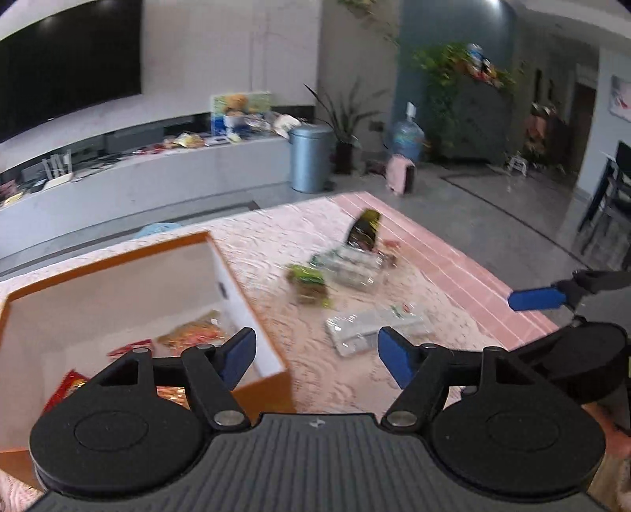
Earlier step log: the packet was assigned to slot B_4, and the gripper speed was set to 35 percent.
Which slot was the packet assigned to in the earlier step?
The packet was assigned to slot B_4.
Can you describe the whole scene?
A cloth-covered table holds an open box with some packets inside it, and more packets lie on the cloth beside it. Black gripper parts with blue tips fill the foreground. Behind the table is a room with a wall-mounted screen, a long low ledge, plants and a shiny grey floor.
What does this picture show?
A black gripper with blue-tipped fingers is held in front of a table with an open box and several small packets.
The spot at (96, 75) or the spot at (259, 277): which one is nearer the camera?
spot at (259, 277)
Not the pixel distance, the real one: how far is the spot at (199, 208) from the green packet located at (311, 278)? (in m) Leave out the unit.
1.365
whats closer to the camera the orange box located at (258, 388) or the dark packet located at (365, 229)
orange box
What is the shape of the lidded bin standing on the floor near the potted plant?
Roughly cylindrical
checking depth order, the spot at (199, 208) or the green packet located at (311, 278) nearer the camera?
green packet located at (311, 278)
